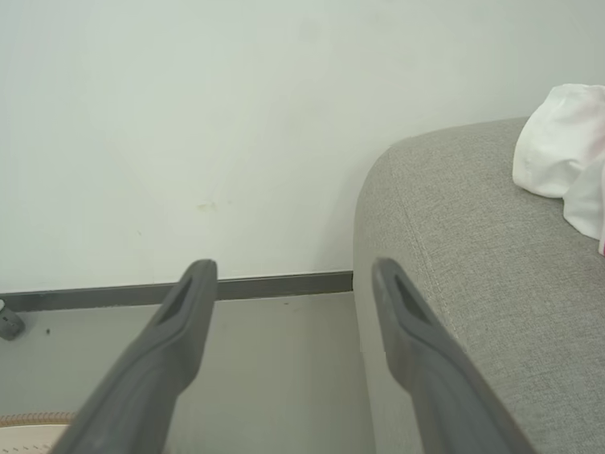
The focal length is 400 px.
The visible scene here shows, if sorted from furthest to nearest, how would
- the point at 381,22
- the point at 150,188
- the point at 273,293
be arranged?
the point at 273,293
the point at 150,188
the point at 381,22

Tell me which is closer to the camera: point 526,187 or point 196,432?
point 526,187

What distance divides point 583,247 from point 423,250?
0.358 ft

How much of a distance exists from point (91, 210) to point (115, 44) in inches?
10.68

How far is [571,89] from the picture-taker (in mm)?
288

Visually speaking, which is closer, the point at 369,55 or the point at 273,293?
the point at 369,55

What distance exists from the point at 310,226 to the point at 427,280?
1.213ft

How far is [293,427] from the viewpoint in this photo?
534mm

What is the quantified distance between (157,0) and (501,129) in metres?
0.424

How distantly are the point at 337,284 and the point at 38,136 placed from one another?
0.528 metres

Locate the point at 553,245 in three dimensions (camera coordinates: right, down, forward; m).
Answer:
(0.174, 0.012, 0.263)

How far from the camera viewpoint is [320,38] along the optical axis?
0.494 m

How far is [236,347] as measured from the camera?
657 millimetres

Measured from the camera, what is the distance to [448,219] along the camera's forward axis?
12.71 inches

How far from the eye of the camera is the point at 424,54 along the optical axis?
49.6 centimetres

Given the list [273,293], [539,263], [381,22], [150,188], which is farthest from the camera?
[273,293]

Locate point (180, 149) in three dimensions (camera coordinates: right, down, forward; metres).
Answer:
(-0.177, -0.113, 0.586)

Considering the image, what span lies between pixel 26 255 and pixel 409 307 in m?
0.816

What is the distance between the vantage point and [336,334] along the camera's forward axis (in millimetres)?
656

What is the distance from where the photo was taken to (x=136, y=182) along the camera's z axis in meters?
0.619

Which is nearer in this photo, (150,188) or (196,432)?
(196,432)

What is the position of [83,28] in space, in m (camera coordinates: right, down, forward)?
(-0.271, -0.246, 0.502)

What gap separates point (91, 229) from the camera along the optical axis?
26.58 inches
